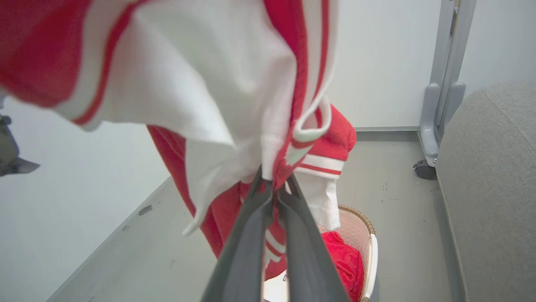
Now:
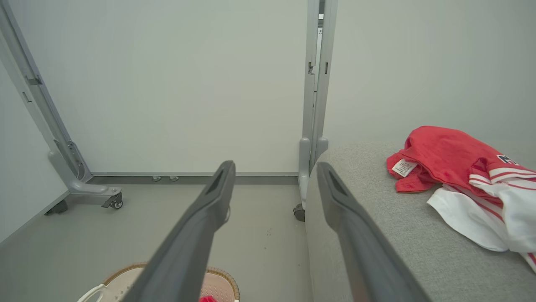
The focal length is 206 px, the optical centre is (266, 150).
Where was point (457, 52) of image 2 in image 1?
out of view
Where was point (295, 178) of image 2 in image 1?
[415, 132]
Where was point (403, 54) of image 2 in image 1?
out of view
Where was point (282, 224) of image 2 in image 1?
[401, 180]
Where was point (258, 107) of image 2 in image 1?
[376, 52]
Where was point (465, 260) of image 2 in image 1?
out of view
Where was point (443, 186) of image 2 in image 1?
out of view
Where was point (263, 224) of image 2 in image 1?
[378, 179]
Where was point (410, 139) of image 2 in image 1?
out of view
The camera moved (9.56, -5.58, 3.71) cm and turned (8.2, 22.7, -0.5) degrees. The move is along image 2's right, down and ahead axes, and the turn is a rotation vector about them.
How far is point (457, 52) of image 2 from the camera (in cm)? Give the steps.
Same point in image 1: out of view, so can't triangulate
Depth ~ 60.8 cm
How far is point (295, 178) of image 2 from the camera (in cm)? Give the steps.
Same point in image 1: (415, 132)
Lens distortion: small
Corrected for the turn = (415, 132) rotated by (-8.2, -22.7, 0.5) degrees = (314, 163)
Shift in x = 314 - 295 = 19 px
Pixels from centre = 314 - 266 = 48 px
Depth = (focal length * move right - pixels from centre * move ahead) / shift = (206 * 9.56 - 48 * 3.71) / 19 = (1969.36 - 178.08) / 19 = 1791.28 / 19 = 94.3 cm
